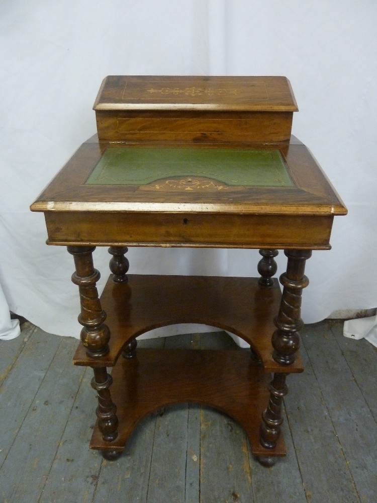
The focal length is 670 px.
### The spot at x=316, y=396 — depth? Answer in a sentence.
It's roughly 1.77 metres from the lens.

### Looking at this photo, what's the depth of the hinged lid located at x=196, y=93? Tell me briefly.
About 1.50 metres.

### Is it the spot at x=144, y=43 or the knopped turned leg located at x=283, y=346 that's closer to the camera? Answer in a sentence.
The knopped turned leg located at x=283, y=346 is nearer.

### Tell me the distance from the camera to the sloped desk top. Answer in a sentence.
It's roughly 1.24 metres from the lens.

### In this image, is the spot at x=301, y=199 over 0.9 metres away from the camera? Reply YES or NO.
YES

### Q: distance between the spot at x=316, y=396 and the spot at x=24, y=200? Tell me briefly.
Around 0.95 metres.

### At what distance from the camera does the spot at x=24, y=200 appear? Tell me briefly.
About 1.84 metres from the camera.

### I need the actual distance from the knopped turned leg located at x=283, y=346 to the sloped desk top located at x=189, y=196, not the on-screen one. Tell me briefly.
roughly 0.39 metres

